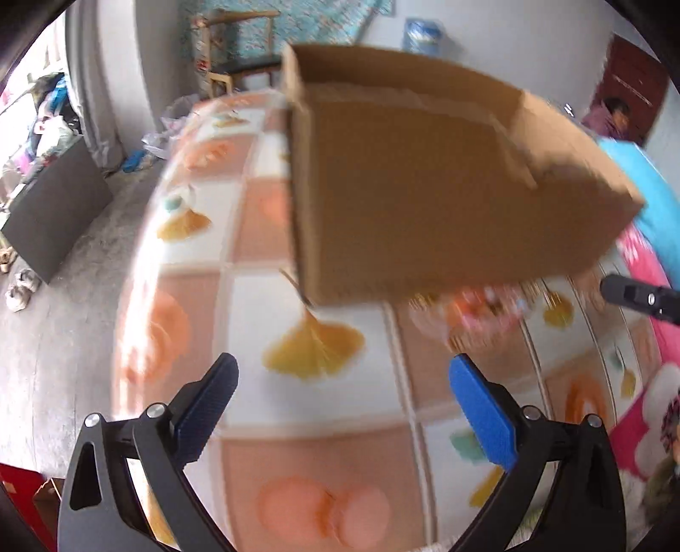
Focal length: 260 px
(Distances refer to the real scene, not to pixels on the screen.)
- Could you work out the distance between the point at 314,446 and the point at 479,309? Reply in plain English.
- Estimated: 0.133 m.
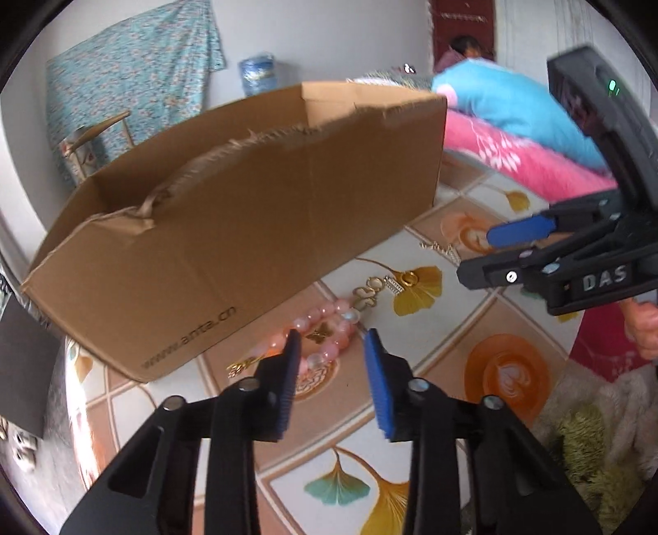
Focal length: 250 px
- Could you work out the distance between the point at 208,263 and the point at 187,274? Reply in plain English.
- Estimated: 0.012 m.
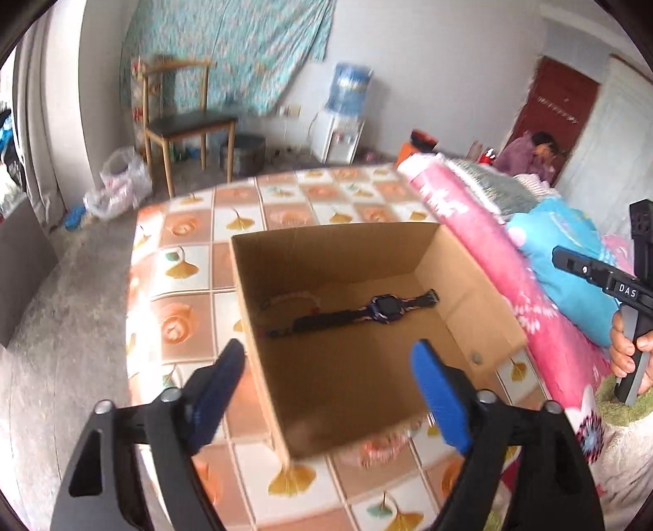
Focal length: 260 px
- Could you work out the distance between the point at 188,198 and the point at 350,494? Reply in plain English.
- Estimated: 0.566 m.
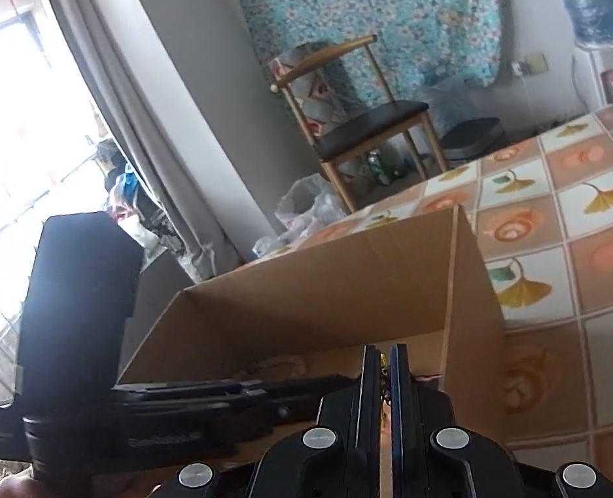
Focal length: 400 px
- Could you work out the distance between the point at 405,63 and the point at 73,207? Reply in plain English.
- Estimated: 2.234 m.
